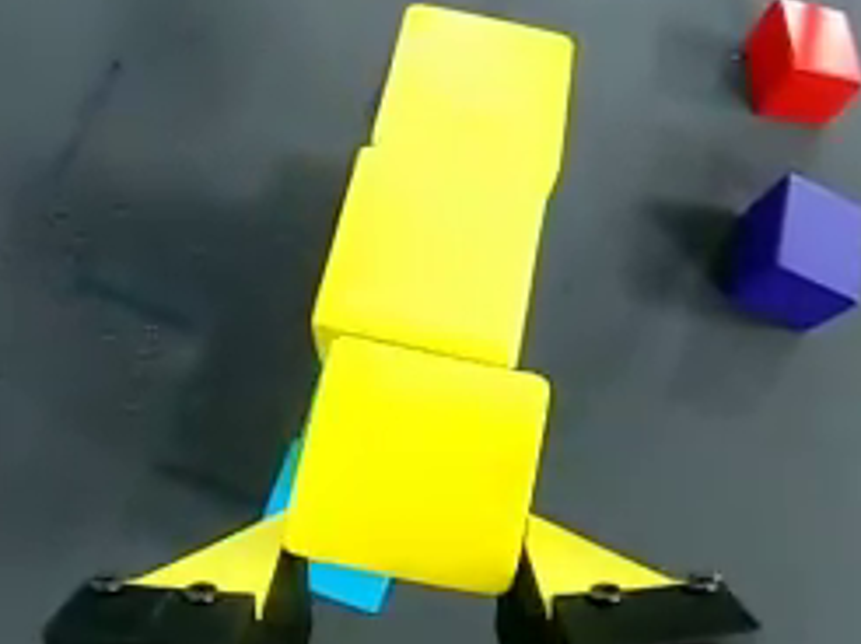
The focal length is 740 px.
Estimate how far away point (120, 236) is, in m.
0.205
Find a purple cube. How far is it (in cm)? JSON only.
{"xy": [792, 271], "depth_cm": 18.0}
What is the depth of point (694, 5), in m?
0.251
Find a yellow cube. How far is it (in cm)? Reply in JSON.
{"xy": [418, 463], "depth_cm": 9.5}
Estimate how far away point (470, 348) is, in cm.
10.8
